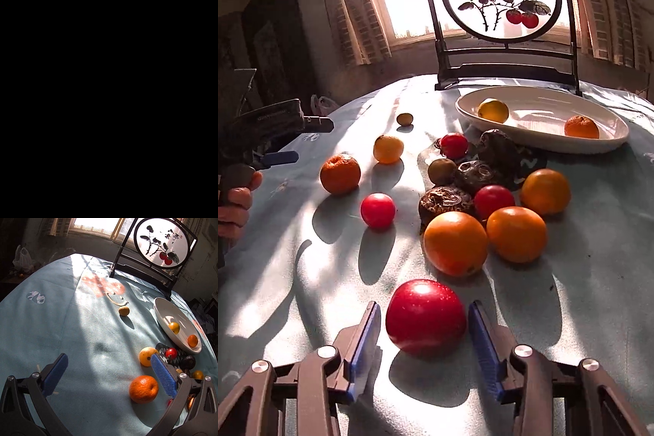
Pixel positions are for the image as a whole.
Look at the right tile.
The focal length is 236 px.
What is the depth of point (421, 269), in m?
0.158
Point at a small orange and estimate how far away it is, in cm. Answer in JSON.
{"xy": [581, 127], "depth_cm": 19.6}
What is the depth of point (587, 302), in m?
0.115
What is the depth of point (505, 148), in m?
0.185
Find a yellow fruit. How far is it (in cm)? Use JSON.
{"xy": [492, 110], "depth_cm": 25.1}
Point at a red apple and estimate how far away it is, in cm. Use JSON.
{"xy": [426, 317], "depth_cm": 10.0}
